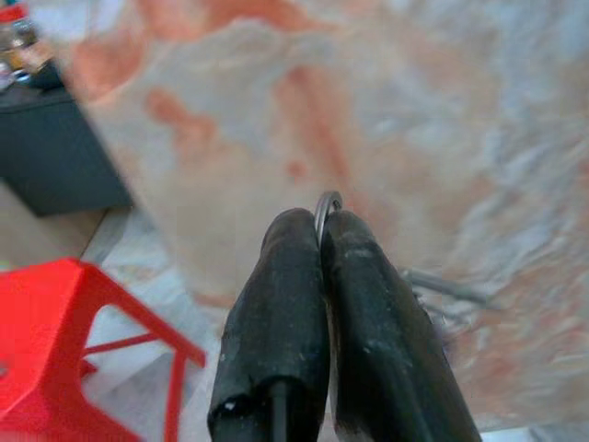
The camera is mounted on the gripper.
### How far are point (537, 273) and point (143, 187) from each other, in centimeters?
28.8 centimeters

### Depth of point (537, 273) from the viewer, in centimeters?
27.8 centimeters

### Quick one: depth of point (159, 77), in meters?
0.189 meters

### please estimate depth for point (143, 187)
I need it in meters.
0.227 meters

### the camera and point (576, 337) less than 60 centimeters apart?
yes

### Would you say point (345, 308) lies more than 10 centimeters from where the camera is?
no

